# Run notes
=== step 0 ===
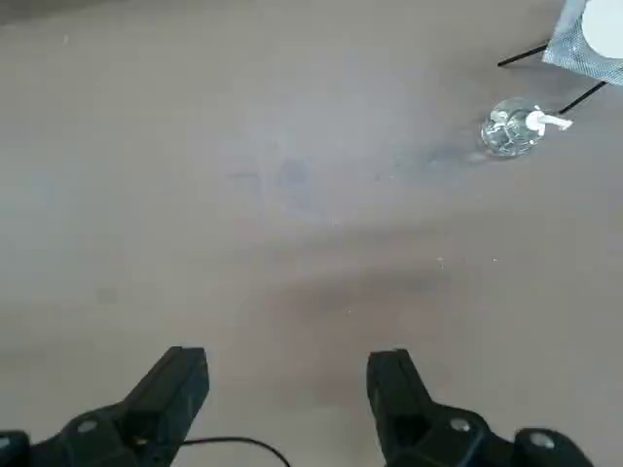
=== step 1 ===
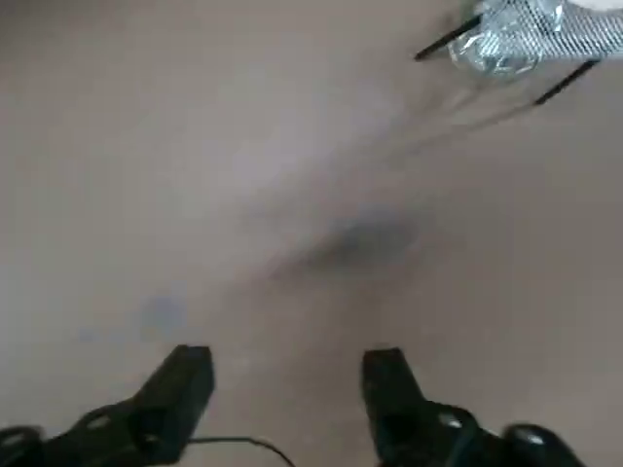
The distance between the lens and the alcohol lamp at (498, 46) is 19.7 cm.
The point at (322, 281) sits 35.5 cm from the camera.
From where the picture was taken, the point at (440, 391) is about 37.4 cm away.
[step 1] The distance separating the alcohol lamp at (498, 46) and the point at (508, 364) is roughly 29.9 cm.
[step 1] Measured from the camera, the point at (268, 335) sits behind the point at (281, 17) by 5.1 cm.
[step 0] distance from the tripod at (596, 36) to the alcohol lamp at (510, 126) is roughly 15.1 cm
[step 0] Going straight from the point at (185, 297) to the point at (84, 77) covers 36.8 cm.
